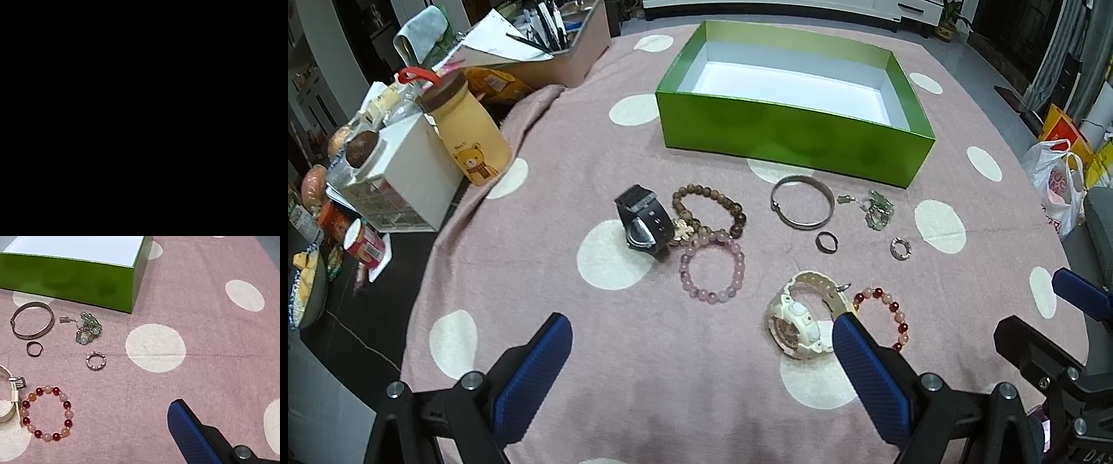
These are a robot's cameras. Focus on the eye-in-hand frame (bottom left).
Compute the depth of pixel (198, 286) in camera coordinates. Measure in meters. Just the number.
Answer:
0.350
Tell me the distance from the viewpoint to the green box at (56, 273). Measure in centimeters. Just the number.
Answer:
27.0
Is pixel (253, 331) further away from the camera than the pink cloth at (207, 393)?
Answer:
Yep
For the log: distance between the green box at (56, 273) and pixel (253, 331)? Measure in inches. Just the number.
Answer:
10.9
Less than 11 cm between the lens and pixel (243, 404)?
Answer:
Nope
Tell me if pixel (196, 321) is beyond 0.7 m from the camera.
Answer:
Nope
